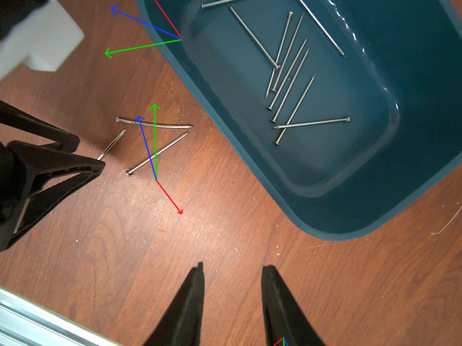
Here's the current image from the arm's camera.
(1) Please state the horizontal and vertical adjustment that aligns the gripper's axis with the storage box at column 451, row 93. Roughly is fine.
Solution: 16 cm to the right / 7 cm up
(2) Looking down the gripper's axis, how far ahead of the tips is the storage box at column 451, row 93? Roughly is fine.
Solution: approximately 9 cm
